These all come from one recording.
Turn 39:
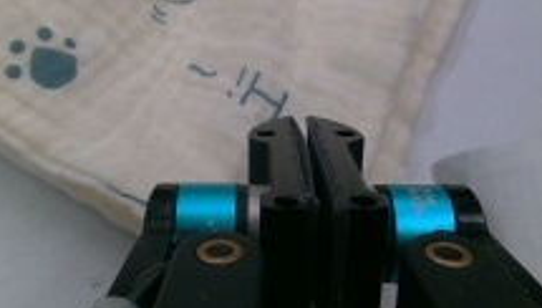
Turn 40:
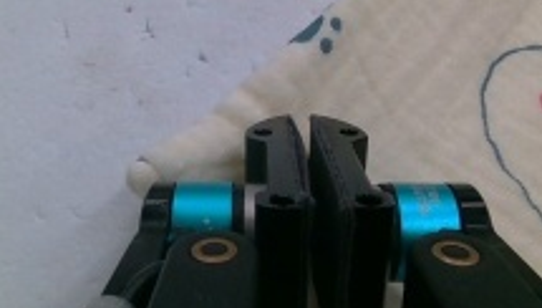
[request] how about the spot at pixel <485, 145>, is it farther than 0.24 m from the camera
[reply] nope
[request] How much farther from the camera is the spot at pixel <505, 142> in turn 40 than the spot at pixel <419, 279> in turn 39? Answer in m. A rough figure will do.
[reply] 0.04
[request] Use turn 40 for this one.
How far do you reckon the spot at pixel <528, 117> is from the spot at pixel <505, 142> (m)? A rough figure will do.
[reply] 0.01
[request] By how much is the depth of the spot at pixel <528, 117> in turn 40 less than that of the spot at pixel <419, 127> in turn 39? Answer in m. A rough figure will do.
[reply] 0.02
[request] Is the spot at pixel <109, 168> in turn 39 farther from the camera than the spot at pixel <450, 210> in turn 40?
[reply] yep
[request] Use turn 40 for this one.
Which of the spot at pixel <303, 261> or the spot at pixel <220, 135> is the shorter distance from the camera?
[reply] spot at pixel <303, 261>
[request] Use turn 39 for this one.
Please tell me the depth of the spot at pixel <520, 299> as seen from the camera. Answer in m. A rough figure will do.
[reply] 0.06
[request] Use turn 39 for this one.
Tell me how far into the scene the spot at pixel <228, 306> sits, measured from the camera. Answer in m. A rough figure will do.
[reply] 0.06
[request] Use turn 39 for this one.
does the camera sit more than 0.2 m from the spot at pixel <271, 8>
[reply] nope
